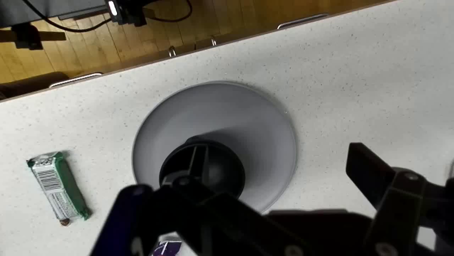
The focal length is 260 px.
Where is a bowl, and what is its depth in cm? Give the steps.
Pixel: (227, 171)
Edge pixels: (165, 158), (244, 171)
Span in pixels = √((244 - 165)² + (171 - 158)²) = 80 px
Real span ≈ 11.1 cm
Distance = focal length · real span / span in pixels = 260 · 11.1 / 80 = 36.1 cm
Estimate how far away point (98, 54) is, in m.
1.16
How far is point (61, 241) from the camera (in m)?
0.46
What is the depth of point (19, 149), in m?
0.39
